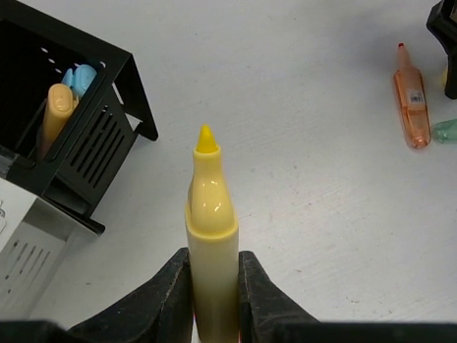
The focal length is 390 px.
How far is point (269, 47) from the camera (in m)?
0.401
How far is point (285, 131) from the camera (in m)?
0.381
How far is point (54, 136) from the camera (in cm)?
25.4
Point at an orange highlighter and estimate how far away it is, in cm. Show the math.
Pixel: (408, 77)
Opposite edges: (398, 98), (424, 93)
Apparent span = √((424 - 398)² + (98 - 93)²) = 26 px
Real span ≈ 2.5 cm
Depth = focal length × real span / apparent span = 390 × 2.5 / 26 = 37.5 cm
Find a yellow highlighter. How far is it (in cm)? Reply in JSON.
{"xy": [209, 211], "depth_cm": 10.2}
